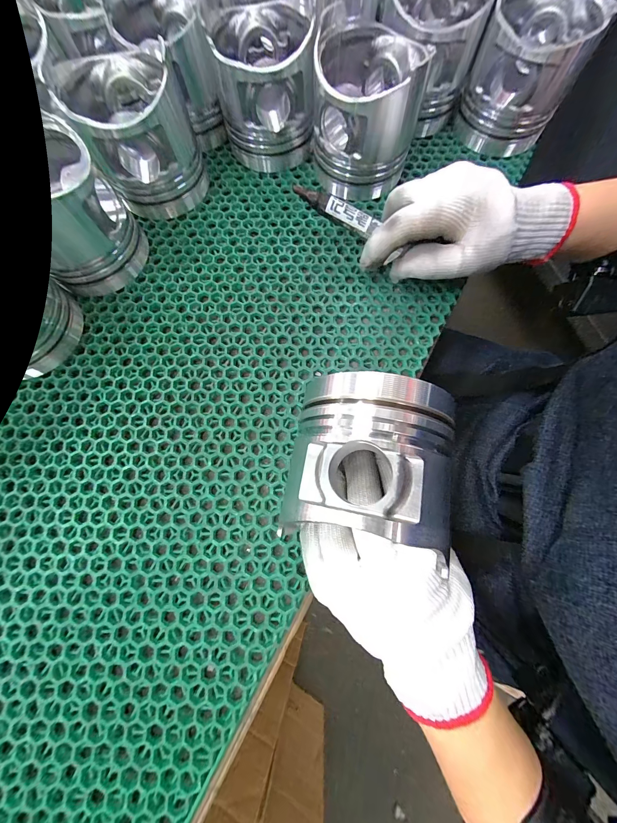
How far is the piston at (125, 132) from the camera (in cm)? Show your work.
Endpoints: (101, 54), (157, 220)
True span ≈ 15.3 cm
Span in pixels = √((157 - 101)² + (220 - 54)²) = 175 px
Focal length ≈ 280 px
Depth = focal length × true span / span in pixels = 280 × 15.3 / 175 = 24.5 cm
